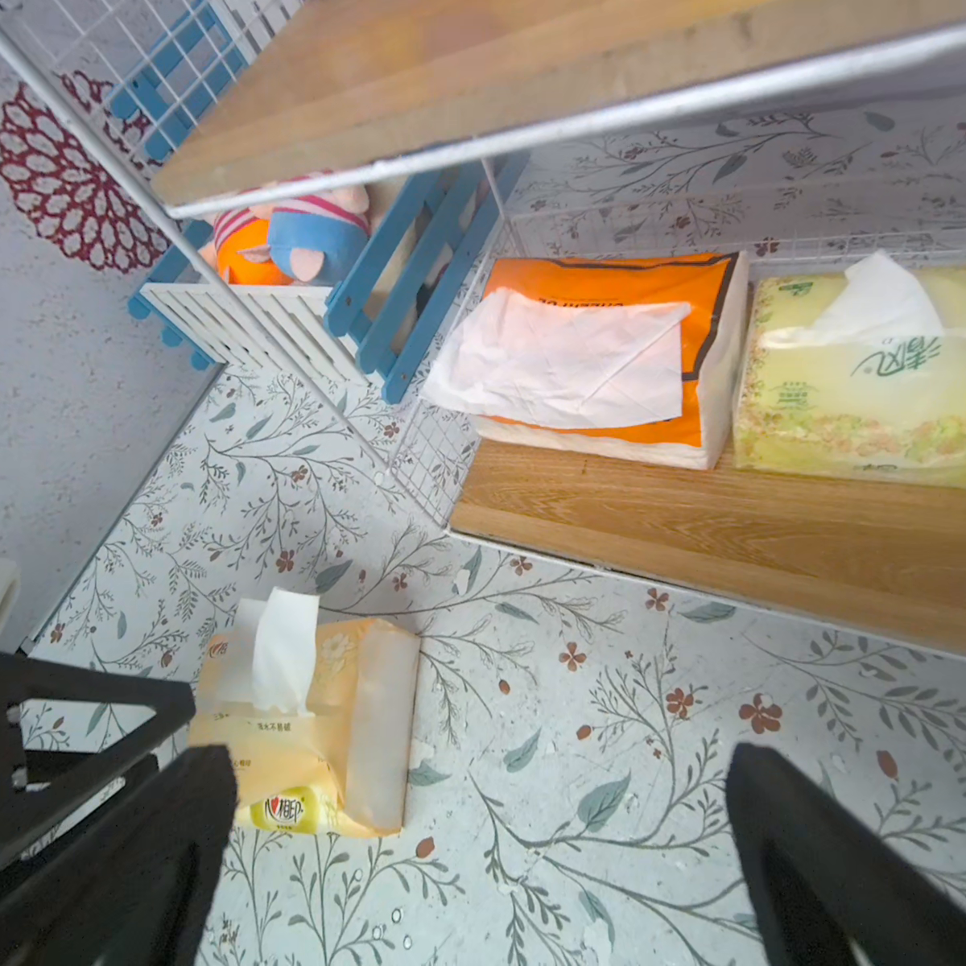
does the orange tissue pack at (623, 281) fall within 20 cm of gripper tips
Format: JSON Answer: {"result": false}
